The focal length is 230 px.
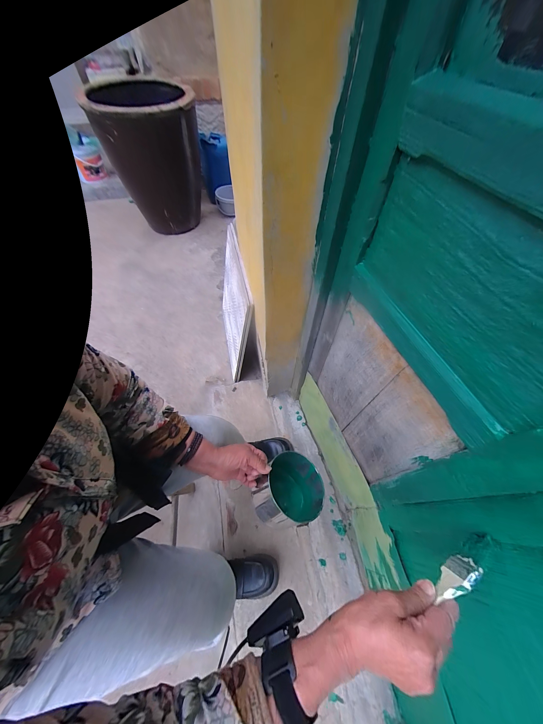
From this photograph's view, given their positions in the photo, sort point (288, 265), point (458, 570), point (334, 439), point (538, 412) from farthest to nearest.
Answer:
1. point (334, 439)
2. point (288, 265)
3. point (458, 570)
4. point (538, 412)

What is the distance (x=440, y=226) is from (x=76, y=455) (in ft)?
1.488

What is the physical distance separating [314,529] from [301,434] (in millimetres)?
293

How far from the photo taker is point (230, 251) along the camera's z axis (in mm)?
938

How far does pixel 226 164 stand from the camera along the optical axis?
1530mm

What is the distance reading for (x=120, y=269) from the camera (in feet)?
4.762

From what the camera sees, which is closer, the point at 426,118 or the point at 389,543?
the point at 426,118

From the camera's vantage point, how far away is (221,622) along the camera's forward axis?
354 millimetres

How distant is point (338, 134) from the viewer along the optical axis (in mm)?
312

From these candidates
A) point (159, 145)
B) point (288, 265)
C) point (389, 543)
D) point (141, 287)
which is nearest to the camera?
point (288, 265)

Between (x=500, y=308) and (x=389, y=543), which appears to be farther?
(x=389, y=543)

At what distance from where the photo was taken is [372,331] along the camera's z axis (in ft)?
1.320

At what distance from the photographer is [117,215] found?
1641mm

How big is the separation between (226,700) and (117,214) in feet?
7.289

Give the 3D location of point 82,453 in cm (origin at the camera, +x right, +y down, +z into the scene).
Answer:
(-20.6, 9.9, 25.5)

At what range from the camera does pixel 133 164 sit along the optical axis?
1.209 metres

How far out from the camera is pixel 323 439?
2.619ft

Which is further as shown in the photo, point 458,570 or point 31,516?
point 458,570

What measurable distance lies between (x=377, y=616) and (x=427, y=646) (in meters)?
0.045

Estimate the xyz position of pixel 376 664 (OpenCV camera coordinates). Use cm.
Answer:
(10.8, 31.0, 24.0)

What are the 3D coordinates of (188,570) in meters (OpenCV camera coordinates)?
(-0.138, 0.347, 0.390)

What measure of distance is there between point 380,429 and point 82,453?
472mm

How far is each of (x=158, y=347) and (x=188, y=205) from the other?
3.168 feet
